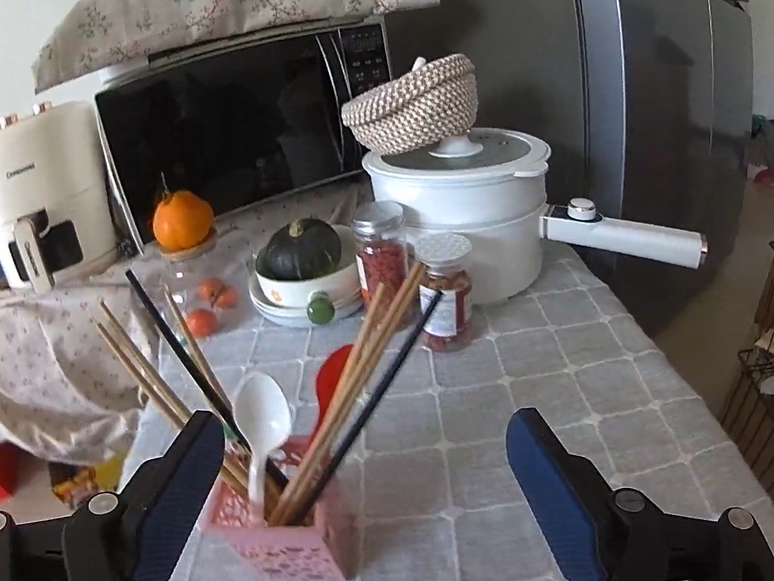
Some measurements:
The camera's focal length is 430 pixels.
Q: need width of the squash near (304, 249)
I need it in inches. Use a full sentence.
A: The physical width of the squash near (304, 249) comes out to 3.9 inches.
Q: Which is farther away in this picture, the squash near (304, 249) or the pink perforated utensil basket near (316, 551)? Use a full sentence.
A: Between the squash near (304, 249) and the pink perforated utensil basket near (316, 551), the more distant from the lens is the squash.
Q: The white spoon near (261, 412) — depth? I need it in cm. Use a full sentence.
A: The white spoon near (261, 412) sits 23.6 centimeters from the camera.
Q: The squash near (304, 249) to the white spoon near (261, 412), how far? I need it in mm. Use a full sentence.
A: As the crow flies, the squash near (304, 249) to the white spoon near (261, 412) is 312 millimeters.
